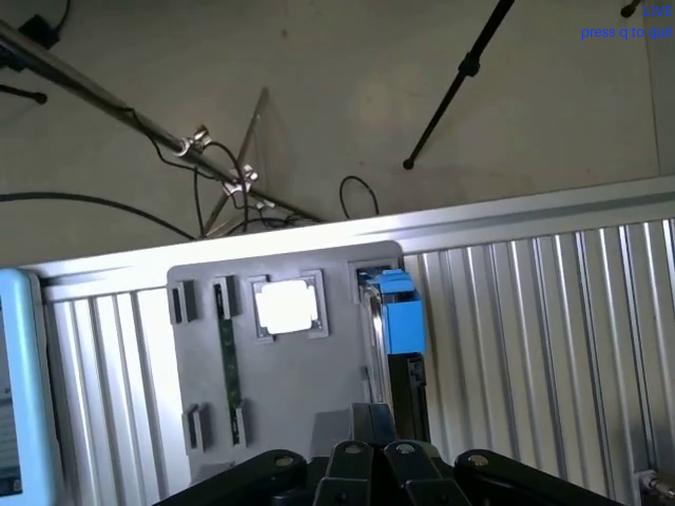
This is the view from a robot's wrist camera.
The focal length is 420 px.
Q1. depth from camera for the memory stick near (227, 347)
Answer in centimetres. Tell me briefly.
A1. The memory stick near (227, 347) sits 34.8 cm from the camera.

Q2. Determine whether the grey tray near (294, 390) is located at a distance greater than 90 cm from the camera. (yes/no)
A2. no

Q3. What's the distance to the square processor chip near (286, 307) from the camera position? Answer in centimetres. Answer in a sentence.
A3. The range from the camera to the square processor chip near (286, 307) is 35.0 cm.

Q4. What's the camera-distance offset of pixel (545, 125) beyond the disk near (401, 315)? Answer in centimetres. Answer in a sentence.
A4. The difference in camera distance, pixel (545, 125) minus the disk near (401, 315), is 97.3 cm.

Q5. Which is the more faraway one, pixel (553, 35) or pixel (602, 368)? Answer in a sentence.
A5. Ranking pixel (553, 35) and pixel (602, 368) by depth, the farther comes out as pixel (553, 35).

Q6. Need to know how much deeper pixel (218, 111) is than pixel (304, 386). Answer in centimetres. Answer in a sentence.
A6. From the camera, pixel (218, 111) is more distant than pixel (304, 386) by 83.1 cm.

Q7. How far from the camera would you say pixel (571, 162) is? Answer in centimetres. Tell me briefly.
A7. The range from the camera to pixel (571, 162) is 118.1 cm.

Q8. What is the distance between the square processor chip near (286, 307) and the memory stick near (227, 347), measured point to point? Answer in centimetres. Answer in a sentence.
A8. The distance of the square processor chip near (286, 307) from the memory stick near (227, 347) is about 6.0 cm.

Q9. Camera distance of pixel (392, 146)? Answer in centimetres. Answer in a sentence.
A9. From the look of it, pixel (392, 146) is 118.7 cm from the camera.

